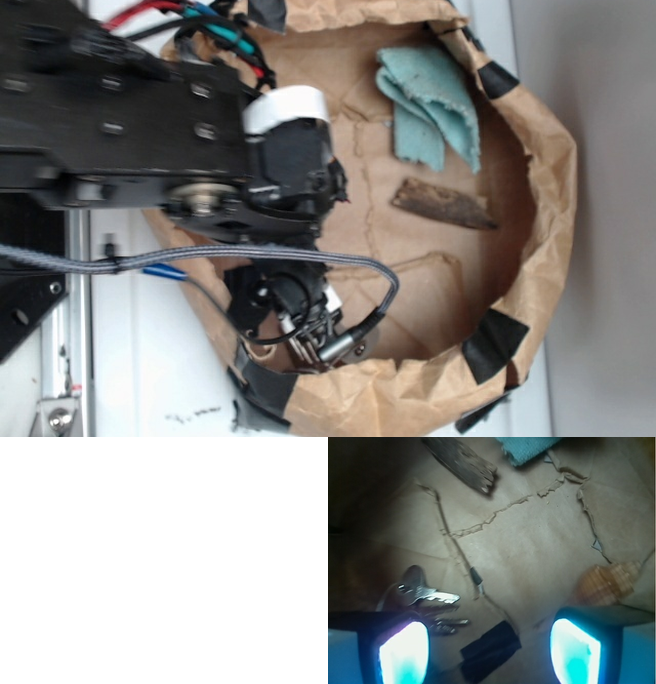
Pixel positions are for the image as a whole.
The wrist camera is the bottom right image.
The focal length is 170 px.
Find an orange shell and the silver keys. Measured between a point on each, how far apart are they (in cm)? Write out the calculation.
Orange shell: pixel (608, 584), depth ≈ 10.4 cm
Silver keys: pixel (430, 594), depth ≈ 14.1 cm
Difference across the image ≈ 12.6 cm
Depth difference = 14.1 − 10.4 = 3.7 cm
Straight-line distance = √(difference across the image² + depth difference²) = √(12.6² + 3.7²) = 13.1 cm
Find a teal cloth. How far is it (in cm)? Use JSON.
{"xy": [525, 446], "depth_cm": 11.4}
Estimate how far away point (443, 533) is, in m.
0.141
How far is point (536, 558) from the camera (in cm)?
13.3
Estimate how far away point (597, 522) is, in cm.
12.6
